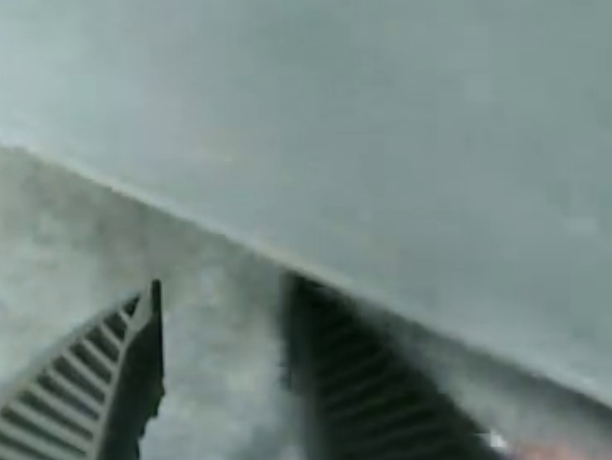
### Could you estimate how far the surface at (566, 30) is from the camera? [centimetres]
11.5

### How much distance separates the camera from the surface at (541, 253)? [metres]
0.124

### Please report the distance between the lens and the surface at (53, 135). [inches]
5.0

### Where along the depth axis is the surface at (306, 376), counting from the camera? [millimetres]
105

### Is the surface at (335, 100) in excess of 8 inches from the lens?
no

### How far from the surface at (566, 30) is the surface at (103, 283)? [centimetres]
8.6

